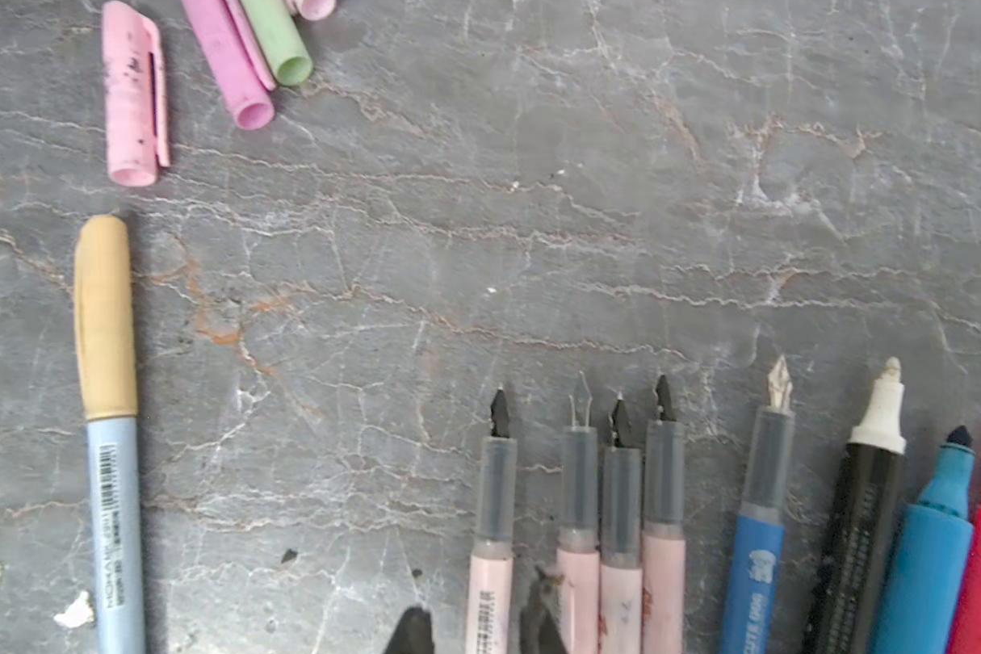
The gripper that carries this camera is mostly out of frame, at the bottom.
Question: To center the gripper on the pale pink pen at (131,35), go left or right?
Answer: left

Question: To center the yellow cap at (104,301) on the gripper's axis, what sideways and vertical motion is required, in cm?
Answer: 11.2 left, then 2.2 up

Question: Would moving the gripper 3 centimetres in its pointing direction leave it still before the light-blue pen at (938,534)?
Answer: yes

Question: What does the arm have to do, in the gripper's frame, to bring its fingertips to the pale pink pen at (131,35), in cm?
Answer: 11.4 left, then 8.9 up, then 14.3 forward

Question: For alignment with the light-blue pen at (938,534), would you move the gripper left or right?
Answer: right

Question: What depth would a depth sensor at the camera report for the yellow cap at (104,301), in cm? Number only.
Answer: 16.7

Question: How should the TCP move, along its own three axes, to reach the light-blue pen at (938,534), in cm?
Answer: 12.8 right, then 2.5 down, then 4.9 forward

